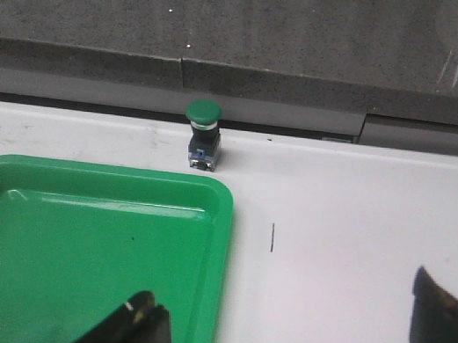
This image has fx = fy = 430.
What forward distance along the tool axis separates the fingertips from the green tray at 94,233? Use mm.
Still 295 millimetres.
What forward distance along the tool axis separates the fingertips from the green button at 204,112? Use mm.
Still 371 millimetres.
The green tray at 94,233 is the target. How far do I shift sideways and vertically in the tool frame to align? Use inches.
Go 7.4 inches to the left and 4.4 inches down.
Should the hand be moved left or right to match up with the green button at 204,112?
For the green button at 204,112, it's left.
